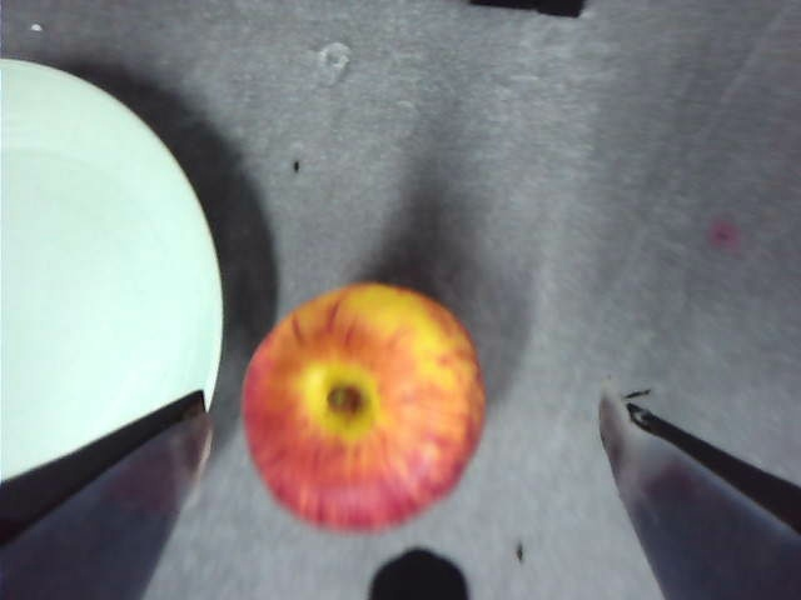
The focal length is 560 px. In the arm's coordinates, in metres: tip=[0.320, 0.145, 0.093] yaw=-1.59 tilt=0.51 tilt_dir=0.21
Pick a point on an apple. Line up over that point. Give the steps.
Apple: at (363, 394)
Going straight down, the gripper lands at: (416, 403)
Error right in the image ≈ -0.015 m
Error up in the image ≈ 0.002 m
Image right, in the arm's axes = (cos(yaw), sin(yaw)) = (cos(-1.59), sin(-1.59)) = (-0.019, -1.000)
Image up, in the arm's axes = (-sin(yaw), cos(yaw)) = (1.000, -0.019)
Move = error right · image right + error up · image up = -0.015 · (-0.019, -1.000) + 0.002 · (1.000, -0.019) = (0.002, 0.015) m
Goal = tip + move = (0.320, 0.145) + (0.002, 0.015) = (0.322, 0.160) m
Distance to move = √(0.002² + 0.015²) = 0.015 m
Lined up to begin with (within 0.02 m)? 0.015 < 0.02, so yes
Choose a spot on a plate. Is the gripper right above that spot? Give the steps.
Plate: at (113, 296)
Going straight down, the gripper lands at: (416, 403)
Error right in the image ≈ -0.128 m
Error up in the image ≈ 0.036 m
Image right, in the arm's axes = (cos(yaw), sin(yaw)) = (cos(-1.59), sin(-1.59)) = (-0.019, -1.000)
Image up, in the arm's axes = (-sin(yaw), cos(yaw)) = (1.000, -0.019)
Move = error right · image right + error up · image up = -0.128 · (-0.019, -1.000) + 0.036 · (1.000, -0.019) = (0.038, 0.127) m
Goal = tip + move = (0.320, 0.145) + (0.038, 0.127) = (0.358, 0.272) m
Distance to move = √(0.038² + 0.127²) = 0.133 m
Lined up (within 0.02 m)? 0.133 ≥ 0.02, so no
